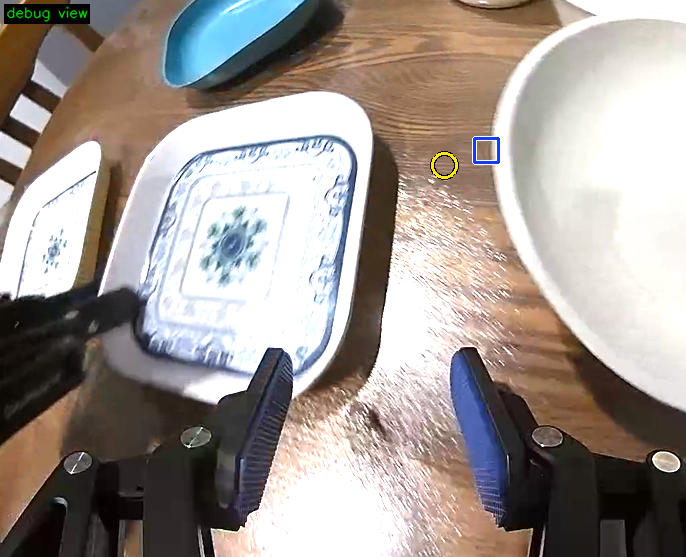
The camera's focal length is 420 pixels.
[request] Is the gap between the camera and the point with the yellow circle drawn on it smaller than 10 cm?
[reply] no
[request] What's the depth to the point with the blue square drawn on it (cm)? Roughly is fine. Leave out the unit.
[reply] 17
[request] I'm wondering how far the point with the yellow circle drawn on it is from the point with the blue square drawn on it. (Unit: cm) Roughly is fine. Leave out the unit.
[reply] 2
